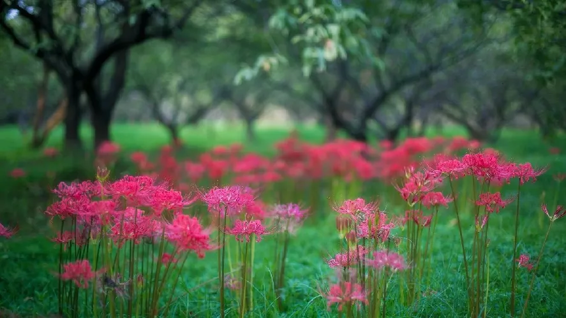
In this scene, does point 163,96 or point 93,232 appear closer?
point 93,232

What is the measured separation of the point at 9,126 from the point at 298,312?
72.4 ft

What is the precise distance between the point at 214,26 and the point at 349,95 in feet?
22.3

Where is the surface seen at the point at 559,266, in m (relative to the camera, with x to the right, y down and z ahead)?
(2.11, 0.83, 3.46)

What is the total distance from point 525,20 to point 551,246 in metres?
2.13

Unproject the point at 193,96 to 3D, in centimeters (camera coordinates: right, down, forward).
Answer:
(-465, -323, 2336)

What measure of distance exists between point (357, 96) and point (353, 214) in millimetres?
13931

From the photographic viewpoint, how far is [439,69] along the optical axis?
1021 cm

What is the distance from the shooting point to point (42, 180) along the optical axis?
26.1 ft

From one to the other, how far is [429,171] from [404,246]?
1.12 m

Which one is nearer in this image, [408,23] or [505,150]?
[408,23]

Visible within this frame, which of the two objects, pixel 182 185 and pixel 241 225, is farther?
pixel 182 185

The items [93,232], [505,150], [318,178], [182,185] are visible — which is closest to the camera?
[93,232]

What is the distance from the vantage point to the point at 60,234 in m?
2.43

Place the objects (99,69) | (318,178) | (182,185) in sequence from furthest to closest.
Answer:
(99,69), (318,178), (182,185)

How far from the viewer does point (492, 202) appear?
246 centimetres

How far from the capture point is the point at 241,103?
25.1m

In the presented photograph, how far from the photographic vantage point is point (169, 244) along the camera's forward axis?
19.0ft

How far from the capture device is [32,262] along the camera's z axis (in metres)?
4.56

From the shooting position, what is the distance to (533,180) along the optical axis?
2.51m

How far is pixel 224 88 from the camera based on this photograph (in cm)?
2123

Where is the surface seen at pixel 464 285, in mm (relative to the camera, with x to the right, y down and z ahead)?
(1254, 875, 3115)

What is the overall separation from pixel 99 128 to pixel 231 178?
3.89m
